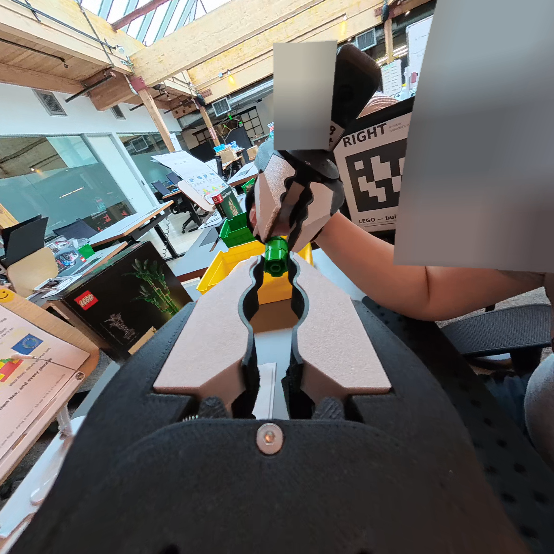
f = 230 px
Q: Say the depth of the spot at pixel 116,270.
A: 433 millimetres, roughly.
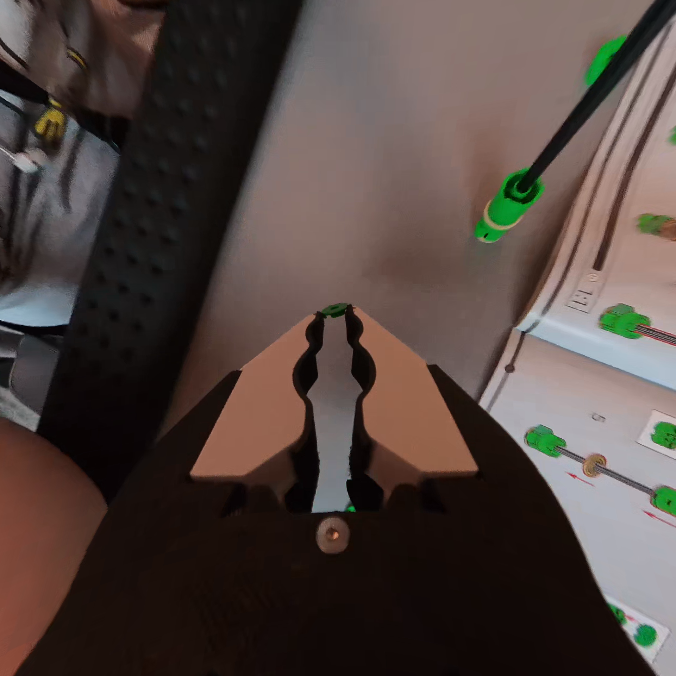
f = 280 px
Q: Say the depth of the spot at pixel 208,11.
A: 190 millimetres, roughly.
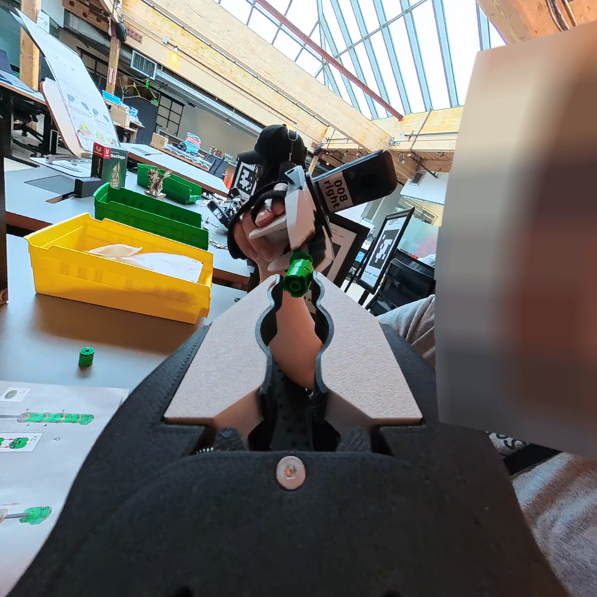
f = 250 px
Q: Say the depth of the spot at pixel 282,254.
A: 257 millimetres, roughly.
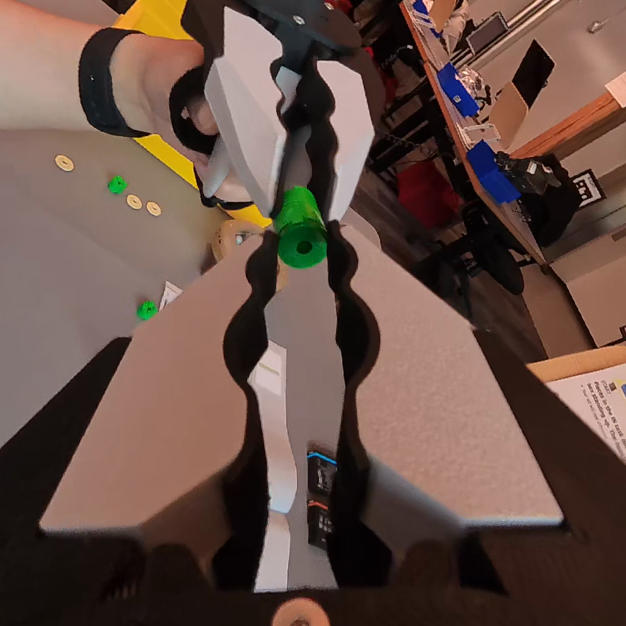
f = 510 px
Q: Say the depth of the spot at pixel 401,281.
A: 110 millimetres, roughly.
